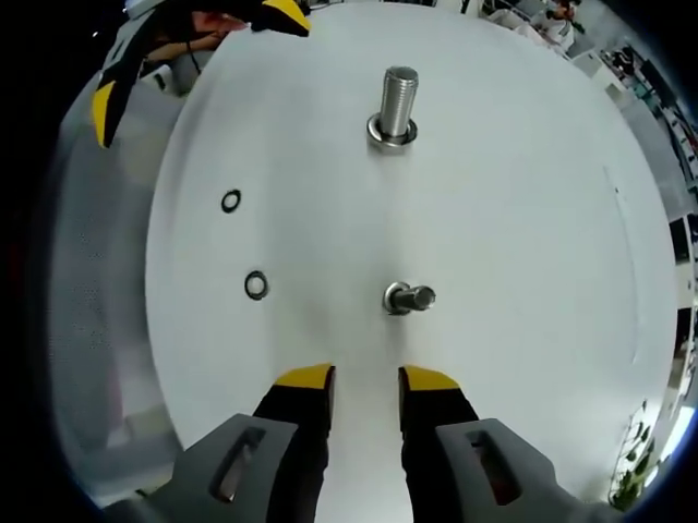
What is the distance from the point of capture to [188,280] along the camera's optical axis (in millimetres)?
143

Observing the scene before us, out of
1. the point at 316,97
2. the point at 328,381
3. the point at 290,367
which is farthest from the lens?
the point at 316,97

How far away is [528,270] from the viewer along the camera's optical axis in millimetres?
142

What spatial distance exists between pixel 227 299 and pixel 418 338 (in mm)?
130

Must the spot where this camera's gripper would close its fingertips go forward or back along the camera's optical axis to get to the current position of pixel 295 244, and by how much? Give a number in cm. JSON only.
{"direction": "forward", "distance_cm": 2.0}

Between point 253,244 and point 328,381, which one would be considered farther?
point 253,244

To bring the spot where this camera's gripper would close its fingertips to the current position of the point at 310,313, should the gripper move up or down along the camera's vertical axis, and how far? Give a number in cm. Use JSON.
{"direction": "up", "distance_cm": 3.3}

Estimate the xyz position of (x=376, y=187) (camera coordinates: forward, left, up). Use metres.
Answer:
(0.151, -0.013, 0.054)

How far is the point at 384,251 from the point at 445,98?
0.17 m

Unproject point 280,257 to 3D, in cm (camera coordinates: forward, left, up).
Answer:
(14.4, 5.0, 0.6)

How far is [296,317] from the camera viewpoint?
13.9 cm

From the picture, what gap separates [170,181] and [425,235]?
0.767 ft

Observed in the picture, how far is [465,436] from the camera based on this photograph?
0.151 ft

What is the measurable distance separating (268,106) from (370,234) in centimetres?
15.9

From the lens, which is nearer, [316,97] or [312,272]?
[312,272]

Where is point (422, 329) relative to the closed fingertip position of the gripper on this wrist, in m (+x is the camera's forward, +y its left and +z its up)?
(0.011, -0.037, 0.023)

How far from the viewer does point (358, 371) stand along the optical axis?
0.13 meters

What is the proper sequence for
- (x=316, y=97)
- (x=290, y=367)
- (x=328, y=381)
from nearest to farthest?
1. (x=328, y=381)
2. (x=290, y=367)
3. (x=316, y=97)

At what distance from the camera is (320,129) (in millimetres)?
160

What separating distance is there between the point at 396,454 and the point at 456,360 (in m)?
0.08

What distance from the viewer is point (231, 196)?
0.498 feet

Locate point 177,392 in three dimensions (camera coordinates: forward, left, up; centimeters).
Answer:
(13.0, 15.4, -10.8)

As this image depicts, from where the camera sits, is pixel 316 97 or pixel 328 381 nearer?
pixel 328 381

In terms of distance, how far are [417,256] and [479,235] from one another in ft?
0.16

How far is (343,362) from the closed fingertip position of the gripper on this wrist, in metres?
0.02

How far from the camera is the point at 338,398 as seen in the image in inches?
5.15

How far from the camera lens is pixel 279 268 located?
5.65 inches
